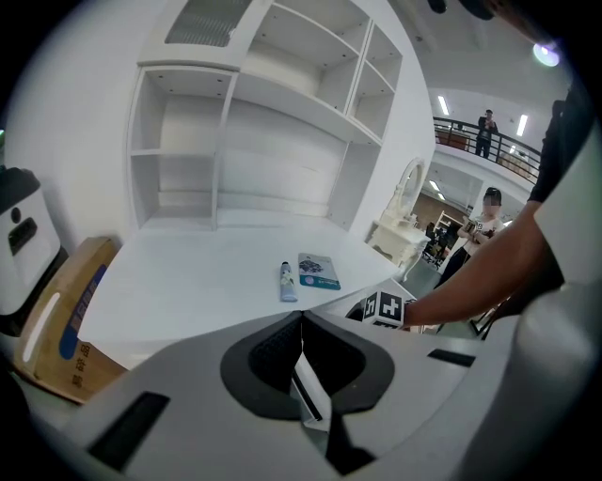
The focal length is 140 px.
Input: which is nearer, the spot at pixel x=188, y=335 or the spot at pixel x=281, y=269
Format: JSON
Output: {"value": "spot at pixel x=188, y=335"}
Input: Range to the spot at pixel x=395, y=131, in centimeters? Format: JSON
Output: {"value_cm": 85.1}
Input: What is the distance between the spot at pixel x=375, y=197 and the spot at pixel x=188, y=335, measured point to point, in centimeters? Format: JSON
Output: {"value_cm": 143.9}
